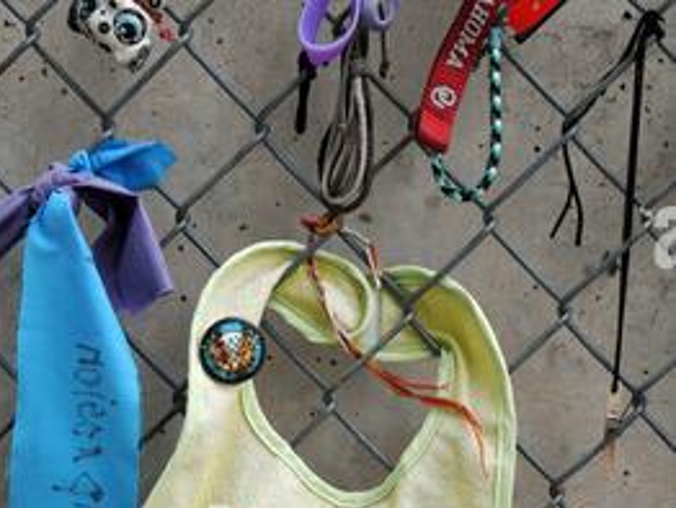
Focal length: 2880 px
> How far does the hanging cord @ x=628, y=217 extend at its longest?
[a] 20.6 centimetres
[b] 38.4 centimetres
a
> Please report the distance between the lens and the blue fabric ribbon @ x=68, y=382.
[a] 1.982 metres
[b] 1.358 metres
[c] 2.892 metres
b
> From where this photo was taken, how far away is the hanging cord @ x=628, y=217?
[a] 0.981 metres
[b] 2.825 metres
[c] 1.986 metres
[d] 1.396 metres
d
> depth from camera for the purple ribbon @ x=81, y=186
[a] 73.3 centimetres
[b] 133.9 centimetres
b
